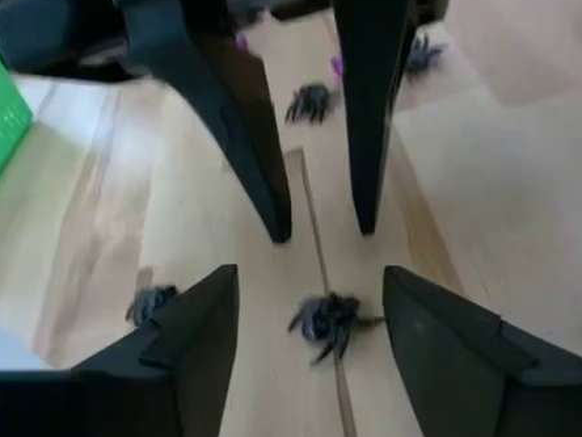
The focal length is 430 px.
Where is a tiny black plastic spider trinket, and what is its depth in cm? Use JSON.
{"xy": [312, 96], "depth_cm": 22.5}
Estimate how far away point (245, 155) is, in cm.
14.0
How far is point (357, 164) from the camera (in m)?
0.131
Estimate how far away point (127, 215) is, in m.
0.226
